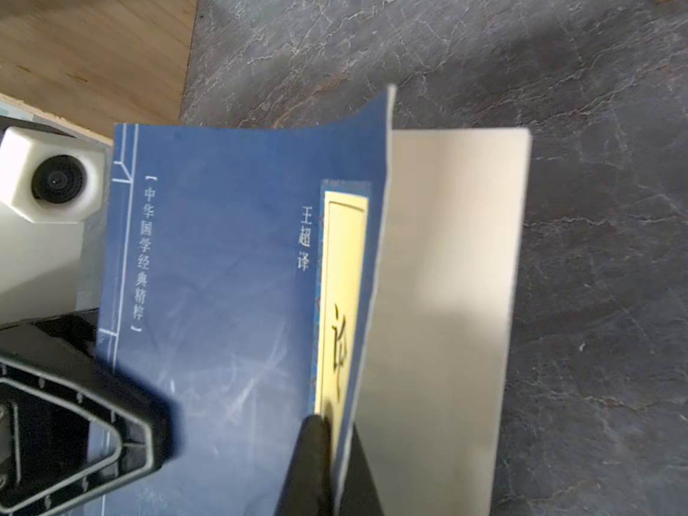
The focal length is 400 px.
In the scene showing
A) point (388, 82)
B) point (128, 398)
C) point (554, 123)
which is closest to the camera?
point (128, 398)

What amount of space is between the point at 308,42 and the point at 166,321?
9.86 inches

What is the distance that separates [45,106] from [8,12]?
6.4 cm

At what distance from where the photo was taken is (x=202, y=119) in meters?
0.36

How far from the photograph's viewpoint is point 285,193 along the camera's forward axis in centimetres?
10.6

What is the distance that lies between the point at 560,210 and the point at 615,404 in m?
0.08

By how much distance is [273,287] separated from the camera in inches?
4.34

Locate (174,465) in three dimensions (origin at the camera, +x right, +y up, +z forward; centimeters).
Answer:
(-5.3, -5.9, 12.8)

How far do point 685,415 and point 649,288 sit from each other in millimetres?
43

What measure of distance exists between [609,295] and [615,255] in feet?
0.05

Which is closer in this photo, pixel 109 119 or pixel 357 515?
pixel 357 515

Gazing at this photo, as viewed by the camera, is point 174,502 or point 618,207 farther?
point 618,207

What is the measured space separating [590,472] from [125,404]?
0.17 m

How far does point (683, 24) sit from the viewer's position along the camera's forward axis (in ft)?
0.56

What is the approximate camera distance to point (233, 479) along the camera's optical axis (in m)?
0.12

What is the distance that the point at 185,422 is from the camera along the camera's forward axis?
127mm

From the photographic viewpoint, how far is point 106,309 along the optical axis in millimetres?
140

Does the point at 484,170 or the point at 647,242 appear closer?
the point at 484,170

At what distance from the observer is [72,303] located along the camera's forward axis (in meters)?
0.17

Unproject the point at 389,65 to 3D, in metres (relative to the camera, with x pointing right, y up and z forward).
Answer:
(0.030, 0.120, 0.254)

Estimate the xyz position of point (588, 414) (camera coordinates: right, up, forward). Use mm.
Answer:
(98, -58, 171)

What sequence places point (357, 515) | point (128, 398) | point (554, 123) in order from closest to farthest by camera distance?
point (357, 515) < point (128, 398) < point (554, 123)

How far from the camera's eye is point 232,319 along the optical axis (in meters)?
0.12
